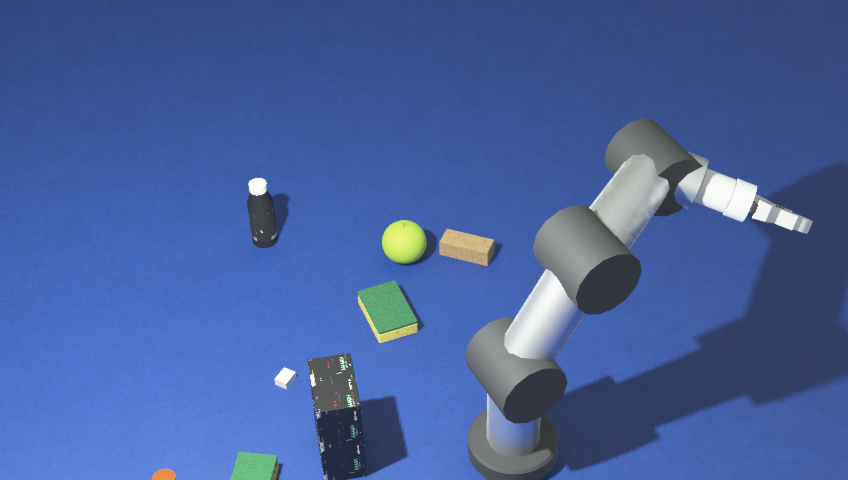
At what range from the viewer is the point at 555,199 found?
2443 millimetres

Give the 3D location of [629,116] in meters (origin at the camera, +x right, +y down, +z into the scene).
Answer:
(0.399, -0.240, 2.620)

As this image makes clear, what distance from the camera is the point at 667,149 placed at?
6.431 feet

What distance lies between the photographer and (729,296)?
2250mm

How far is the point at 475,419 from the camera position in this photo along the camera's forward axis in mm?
2023

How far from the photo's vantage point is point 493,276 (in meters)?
2.30

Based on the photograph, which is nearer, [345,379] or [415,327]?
[345,379]

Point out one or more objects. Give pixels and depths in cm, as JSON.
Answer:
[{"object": "box", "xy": [466, 247], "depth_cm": 230.8}]

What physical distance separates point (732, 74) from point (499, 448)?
1.11 meters

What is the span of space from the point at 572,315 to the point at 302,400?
505mm

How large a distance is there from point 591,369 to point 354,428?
0.43 meters

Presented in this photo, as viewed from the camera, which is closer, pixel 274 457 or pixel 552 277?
pixel 552 277

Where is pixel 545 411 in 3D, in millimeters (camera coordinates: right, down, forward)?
(171, 241, 1895)

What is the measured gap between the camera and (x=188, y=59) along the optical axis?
2.80m

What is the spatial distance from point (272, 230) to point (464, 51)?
0.68 metres

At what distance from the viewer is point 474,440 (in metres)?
1.99

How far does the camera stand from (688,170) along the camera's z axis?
1962 mm
